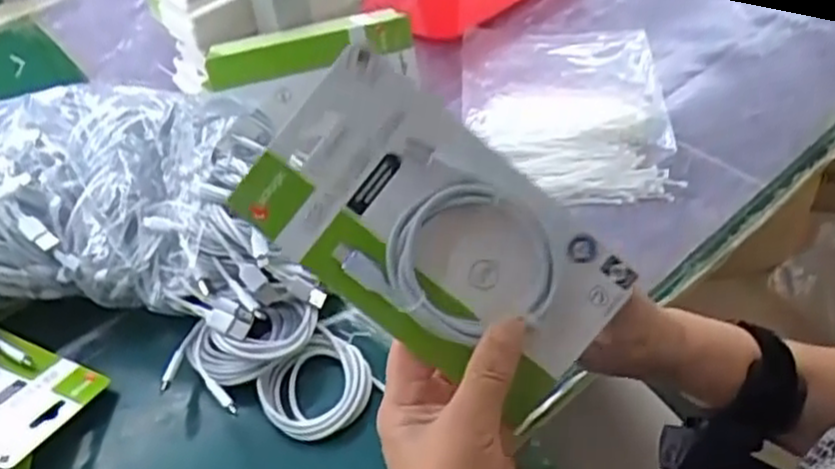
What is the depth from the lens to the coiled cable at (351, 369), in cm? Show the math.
Edges: (275, 427), (359, 350)
Actual size across the view ≈ 8.3 cm
Size in the image = sqrt((359 - 275)^2 + (427 - 350)^2) = 114 px
Focal length ≈ 750 px
Distance from the camera = focal length * actual size / size in the image = 750 * 8.3 / 114 = 54.6 cm
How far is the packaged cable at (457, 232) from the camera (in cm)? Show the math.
Edges: (291, 118), (584, 352)
Actual size across the view ≈ 17.8 cm
Size in the image = sqrt((584 - 291)^2 + (352 - 118)^2) = 375 px
Distance from the camera = focal length * actual size / size in the image = 750 * 17.8 / 375 = 35.6 cm
